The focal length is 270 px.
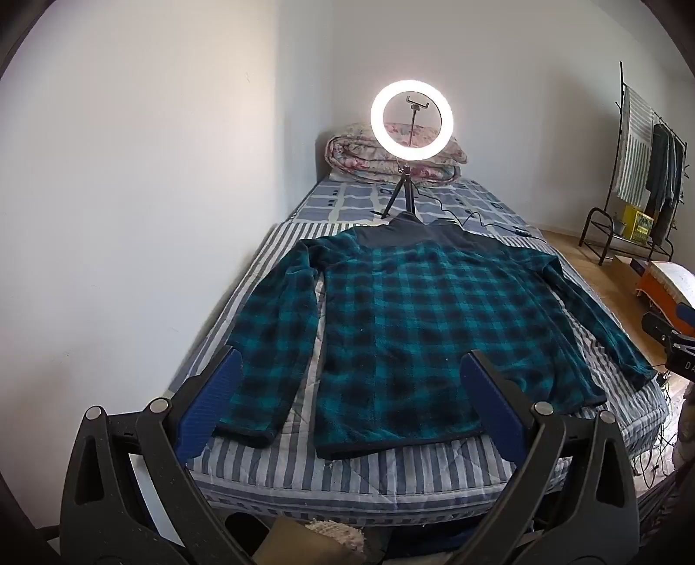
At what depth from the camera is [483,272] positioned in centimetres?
61.0

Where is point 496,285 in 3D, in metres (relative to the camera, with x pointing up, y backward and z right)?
(-0.021, -0.565, 0.353)

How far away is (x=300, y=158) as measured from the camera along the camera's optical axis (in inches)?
40.10

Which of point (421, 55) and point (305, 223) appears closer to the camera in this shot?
point (305, 223)

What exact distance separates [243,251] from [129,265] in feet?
1.182

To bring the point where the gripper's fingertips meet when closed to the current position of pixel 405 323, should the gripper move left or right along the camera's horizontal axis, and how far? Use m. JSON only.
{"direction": "right", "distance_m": 0.102}

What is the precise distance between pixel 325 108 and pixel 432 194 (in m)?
0.836

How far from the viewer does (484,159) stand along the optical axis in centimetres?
173.9

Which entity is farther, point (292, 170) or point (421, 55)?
point (421, 55)

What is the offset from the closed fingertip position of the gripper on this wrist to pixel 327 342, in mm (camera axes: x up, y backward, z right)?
(-71, -288, -32)

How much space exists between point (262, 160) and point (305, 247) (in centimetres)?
29.6

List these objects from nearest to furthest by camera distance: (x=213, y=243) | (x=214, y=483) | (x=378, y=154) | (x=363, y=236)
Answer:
(x=214, y=483)
(x=213, y=243)
(x=363, y=236)
(x=378, y=154)

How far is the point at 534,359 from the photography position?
369 millimetres

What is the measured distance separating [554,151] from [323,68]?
193.9cm

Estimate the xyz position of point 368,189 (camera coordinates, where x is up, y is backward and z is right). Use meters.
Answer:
(0.408, -1.206, 0.096)

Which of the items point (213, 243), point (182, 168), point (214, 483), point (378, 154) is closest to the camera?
point (214, 483)

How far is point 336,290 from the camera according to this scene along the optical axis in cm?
53.0

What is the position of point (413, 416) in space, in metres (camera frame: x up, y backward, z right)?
(-0.182, -0.309, 0.086)

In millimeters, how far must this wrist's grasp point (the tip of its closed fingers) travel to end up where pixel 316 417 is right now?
223

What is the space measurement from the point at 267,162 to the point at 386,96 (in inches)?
17.23

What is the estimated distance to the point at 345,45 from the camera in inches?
52.74

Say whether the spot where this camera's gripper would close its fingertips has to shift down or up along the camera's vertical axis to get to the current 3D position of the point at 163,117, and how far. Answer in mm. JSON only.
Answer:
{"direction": "up", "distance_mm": 258}

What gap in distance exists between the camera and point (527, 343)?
1.323 ft

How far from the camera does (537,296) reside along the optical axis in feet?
1.698

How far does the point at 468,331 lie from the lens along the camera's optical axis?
44.0 cm

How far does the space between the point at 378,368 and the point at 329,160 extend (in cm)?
115.4

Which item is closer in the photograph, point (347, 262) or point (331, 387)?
point (331, 387)
